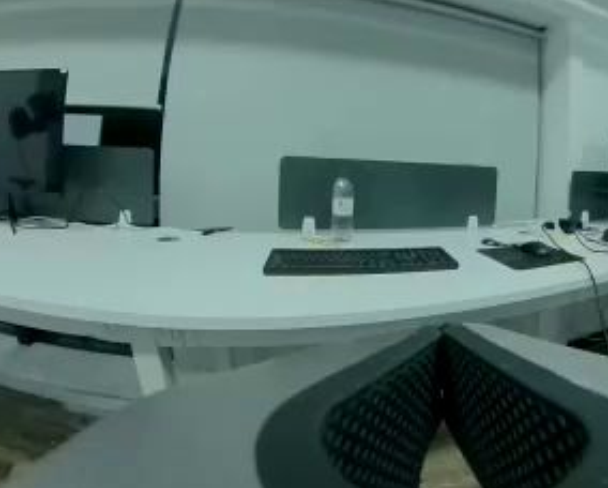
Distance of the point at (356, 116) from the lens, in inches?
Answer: 50 inches
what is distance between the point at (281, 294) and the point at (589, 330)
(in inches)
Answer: 68 inches
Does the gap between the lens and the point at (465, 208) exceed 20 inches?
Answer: yes
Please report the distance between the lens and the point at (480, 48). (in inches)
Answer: 46 inches
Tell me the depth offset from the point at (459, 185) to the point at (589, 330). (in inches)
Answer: 11 inches
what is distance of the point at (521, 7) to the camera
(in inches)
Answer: 39 inches
